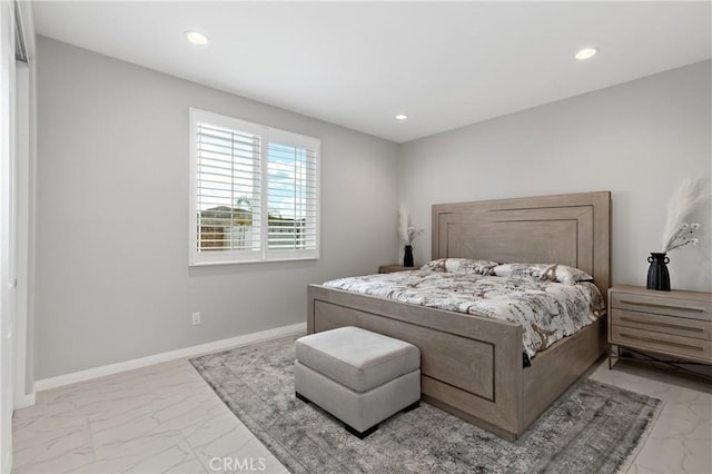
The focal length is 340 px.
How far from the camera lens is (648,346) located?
2.71 meters

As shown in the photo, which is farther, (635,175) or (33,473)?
(635,175)

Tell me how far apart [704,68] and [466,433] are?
3.59 m

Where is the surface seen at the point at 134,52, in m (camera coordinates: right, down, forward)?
(-1.82, -1.51, 2.76)

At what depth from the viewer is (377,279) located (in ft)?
10.9

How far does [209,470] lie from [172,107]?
9.72 feet

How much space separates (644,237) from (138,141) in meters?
4.70

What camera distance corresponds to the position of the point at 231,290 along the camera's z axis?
3.54 m

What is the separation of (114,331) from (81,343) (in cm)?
22

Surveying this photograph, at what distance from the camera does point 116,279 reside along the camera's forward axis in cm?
284

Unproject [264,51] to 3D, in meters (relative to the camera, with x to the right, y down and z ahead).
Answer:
(-0.74, -1.50, 2.72)

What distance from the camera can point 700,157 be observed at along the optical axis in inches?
114

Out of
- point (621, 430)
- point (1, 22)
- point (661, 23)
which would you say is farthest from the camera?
point (661, 23)

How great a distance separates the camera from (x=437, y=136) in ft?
16.0

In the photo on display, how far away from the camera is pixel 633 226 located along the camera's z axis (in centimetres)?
322

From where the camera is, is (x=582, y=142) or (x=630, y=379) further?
(x=582, y=142)

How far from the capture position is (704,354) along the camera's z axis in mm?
2465

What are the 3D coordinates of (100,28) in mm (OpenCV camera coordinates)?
(-1856, -1516, 2449)

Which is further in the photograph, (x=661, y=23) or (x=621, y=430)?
(x=661, y=23)

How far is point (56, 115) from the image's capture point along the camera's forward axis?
2.59 metres

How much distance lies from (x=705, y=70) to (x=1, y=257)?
492 cm

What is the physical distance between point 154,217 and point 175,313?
0.91 metres

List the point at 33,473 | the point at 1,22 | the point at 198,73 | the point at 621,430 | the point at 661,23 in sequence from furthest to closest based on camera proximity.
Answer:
the point at 198,73, the point at 661,23, the point at 621,430, the point at 33,473, the point at 1,22
